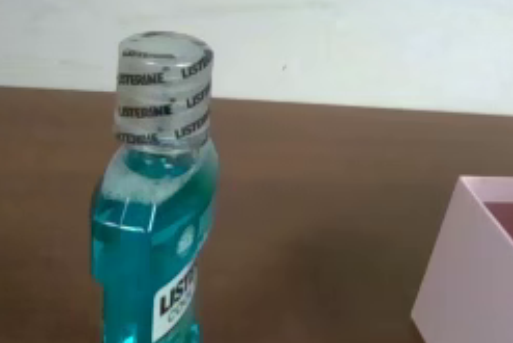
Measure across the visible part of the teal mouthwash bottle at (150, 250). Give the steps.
Actual size ≈ 3.8 cm
Opposite edges: (92, 244), (195, 255)
Apparent size = √((195 − 92)² + (255 − 244)²) = 104 px
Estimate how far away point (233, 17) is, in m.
0.594
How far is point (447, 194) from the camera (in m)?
0.514
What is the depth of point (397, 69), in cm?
63.1
